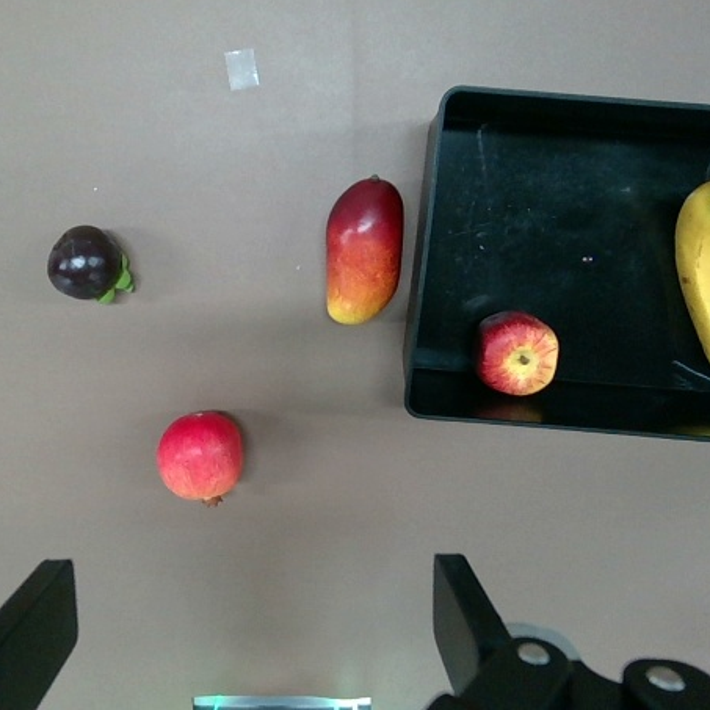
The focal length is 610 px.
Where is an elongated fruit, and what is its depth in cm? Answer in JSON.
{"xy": [707, 220], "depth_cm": 45.9}
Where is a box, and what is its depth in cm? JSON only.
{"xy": [554, 193], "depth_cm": 51.6}
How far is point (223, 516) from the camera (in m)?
0.612
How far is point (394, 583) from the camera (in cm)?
62.4
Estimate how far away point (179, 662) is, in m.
0.663
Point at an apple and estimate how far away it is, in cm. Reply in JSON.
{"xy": [516, 342], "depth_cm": 49.2}
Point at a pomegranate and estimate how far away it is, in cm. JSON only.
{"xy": [199, 458], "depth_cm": 52.9}
